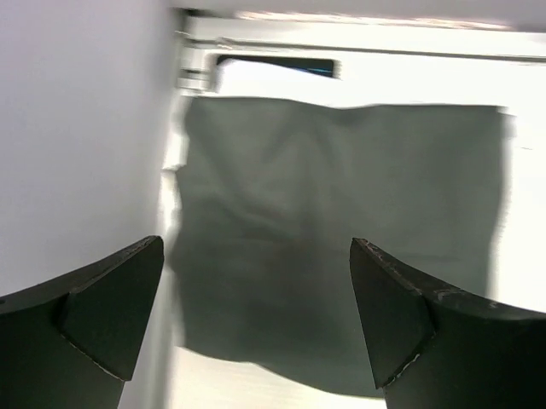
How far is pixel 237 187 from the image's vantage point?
261 millimetres

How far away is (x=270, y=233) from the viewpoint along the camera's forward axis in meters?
0.26

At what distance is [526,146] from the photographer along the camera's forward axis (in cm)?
25.3

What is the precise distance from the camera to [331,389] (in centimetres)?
25.9

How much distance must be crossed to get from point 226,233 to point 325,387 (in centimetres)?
14.3

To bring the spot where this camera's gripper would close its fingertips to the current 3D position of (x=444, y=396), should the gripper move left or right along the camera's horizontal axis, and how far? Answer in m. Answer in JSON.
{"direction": "right", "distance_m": 0.045}

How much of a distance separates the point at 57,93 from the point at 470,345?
21.7 cm

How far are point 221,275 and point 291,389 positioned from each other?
0.371 feet

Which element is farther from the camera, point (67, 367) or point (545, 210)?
point (545, 210)

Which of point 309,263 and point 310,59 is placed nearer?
point 309,263

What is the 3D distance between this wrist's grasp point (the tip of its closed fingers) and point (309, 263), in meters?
0.11

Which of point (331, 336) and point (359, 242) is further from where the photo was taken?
point (331, 336)

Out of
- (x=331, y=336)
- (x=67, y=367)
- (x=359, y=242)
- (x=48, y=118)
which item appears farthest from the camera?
(x=331, y=336)

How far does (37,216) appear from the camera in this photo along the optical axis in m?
0.18

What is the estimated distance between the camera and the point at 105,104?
0.23 metres

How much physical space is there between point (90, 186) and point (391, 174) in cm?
20.9

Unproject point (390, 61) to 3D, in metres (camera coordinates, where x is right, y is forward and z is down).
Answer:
(0.100, 0.269, -0.118)

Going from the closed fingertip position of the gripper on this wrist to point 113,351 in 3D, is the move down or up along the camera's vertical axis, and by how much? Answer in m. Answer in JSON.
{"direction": "down", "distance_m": 0.029}

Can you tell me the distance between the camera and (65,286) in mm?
89

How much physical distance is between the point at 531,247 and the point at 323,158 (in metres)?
0.17

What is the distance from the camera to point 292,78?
254 millimetres

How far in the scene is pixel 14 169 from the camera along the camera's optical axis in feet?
0.54

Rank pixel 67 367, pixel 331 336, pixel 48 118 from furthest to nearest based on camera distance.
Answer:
pixel 331 336 → pixel 48 118 → pixel 67 367

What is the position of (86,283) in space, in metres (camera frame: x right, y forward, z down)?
(-0.050, 0.092, 0.021)

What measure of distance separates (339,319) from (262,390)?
0.320ft

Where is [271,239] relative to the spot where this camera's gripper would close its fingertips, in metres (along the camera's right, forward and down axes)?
(0.009, 0.108, 0.007)

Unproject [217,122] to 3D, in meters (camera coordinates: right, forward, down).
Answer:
(-0.038, 0.259, -0.066)
